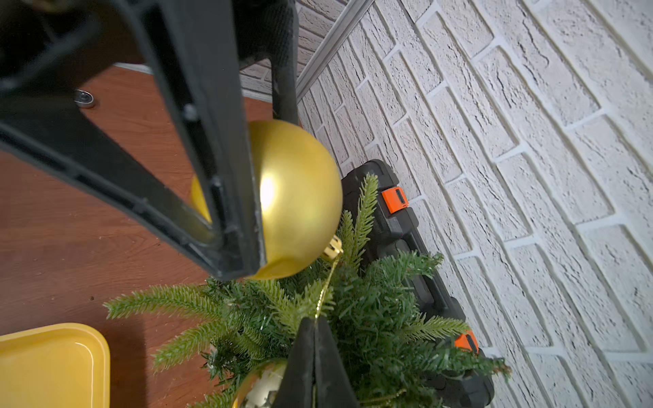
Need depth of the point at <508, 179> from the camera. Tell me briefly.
Roughly 42.2 cm.
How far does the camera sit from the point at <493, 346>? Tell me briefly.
About 45.4 cm.
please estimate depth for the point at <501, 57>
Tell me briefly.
42.1 cm or so.
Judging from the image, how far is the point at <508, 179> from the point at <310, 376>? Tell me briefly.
Around 51.4 cm, point to point.
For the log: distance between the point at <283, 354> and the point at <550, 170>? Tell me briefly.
~48.9 cm
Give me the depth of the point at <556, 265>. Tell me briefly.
Roughly 38.2 cm.
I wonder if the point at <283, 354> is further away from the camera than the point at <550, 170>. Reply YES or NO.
NO
